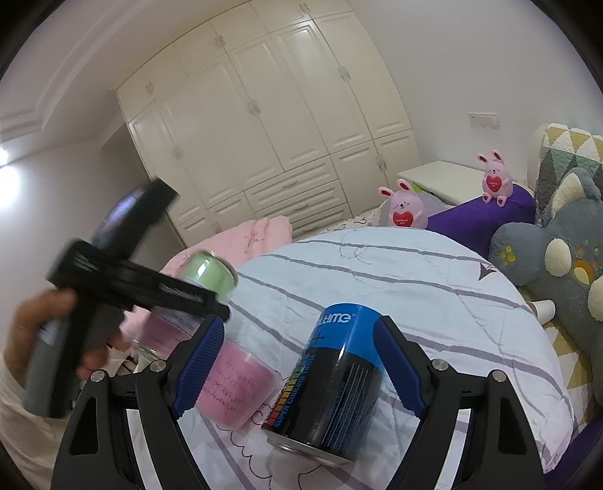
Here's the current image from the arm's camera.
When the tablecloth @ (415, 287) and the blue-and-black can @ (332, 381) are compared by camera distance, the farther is the tablecloth.
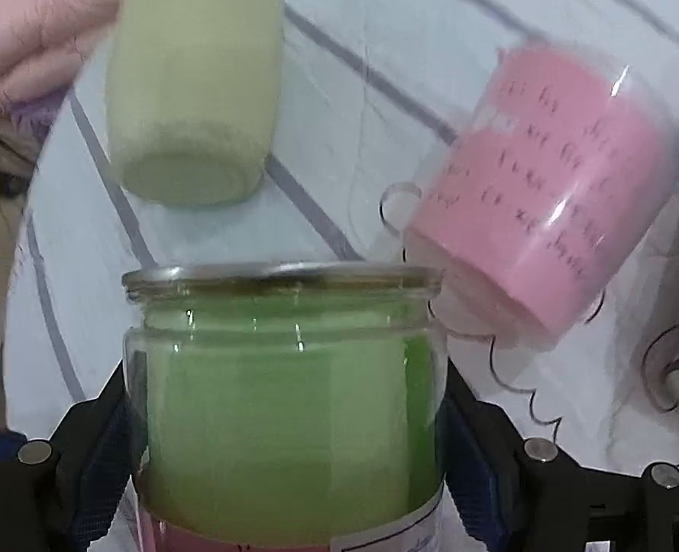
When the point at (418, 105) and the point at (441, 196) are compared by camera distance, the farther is the point at (418, 105).
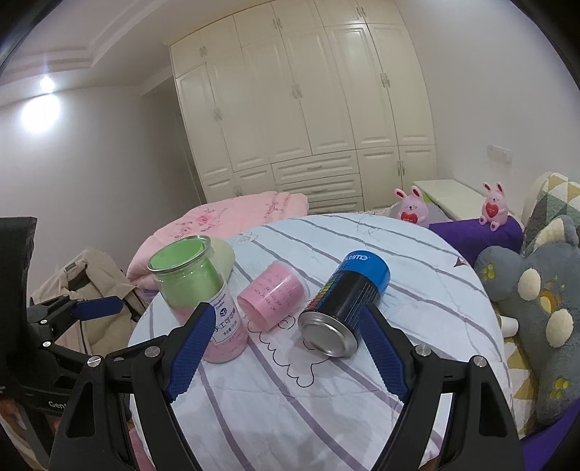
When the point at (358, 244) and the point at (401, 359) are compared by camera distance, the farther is the point at (358, 244).
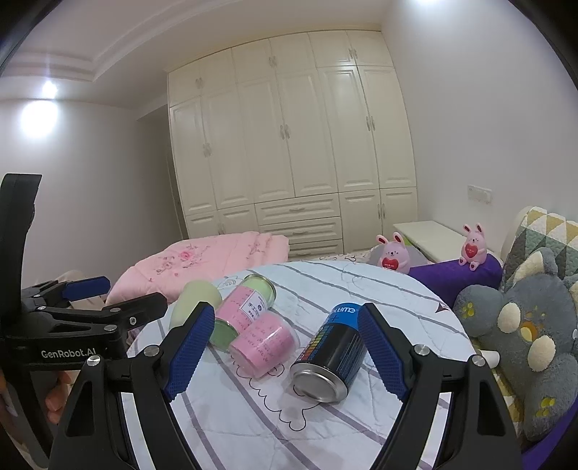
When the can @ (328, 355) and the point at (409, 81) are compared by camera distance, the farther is the point at (409, 81).
